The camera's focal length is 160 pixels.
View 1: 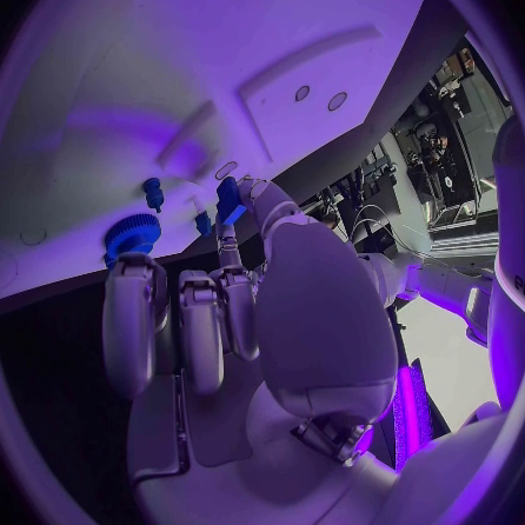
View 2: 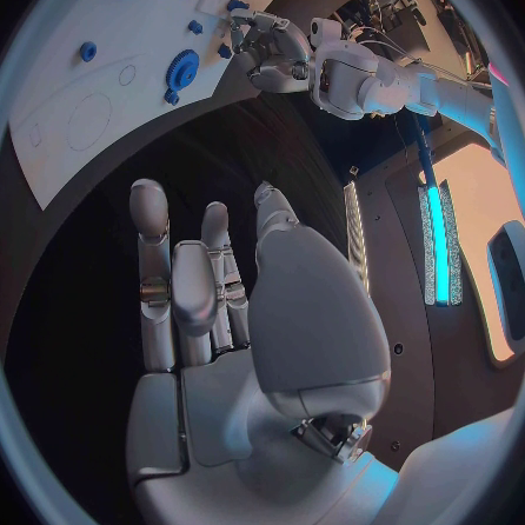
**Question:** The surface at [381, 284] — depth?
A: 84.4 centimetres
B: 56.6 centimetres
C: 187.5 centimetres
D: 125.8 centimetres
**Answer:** D

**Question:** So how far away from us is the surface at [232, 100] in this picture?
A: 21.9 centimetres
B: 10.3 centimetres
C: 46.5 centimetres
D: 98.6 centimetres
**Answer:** C

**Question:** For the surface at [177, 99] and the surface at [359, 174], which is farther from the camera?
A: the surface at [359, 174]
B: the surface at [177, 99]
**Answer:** A

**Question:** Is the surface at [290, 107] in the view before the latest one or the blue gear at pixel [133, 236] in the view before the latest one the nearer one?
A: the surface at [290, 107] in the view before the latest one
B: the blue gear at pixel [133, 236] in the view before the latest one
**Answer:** A

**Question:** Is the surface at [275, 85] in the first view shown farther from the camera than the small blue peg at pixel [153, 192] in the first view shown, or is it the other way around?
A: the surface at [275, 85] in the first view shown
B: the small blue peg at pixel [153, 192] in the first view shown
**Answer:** B

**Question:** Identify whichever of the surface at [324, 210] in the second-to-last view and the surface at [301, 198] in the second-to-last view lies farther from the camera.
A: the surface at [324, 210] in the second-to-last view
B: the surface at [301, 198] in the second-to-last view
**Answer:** A

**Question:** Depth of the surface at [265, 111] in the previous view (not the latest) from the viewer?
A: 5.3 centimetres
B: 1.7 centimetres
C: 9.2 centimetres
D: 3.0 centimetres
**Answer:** C

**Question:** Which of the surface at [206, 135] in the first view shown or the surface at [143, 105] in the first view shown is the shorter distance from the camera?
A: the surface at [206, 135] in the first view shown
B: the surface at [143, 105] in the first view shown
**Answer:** B

